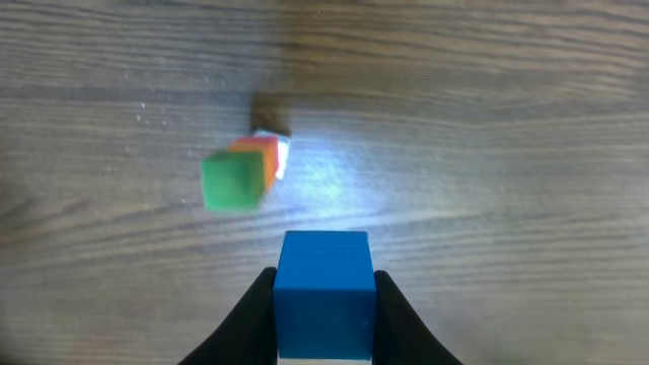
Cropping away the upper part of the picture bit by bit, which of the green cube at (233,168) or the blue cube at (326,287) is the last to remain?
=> The blue cube
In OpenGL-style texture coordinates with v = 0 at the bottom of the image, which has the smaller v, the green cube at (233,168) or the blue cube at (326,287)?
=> The blue cube
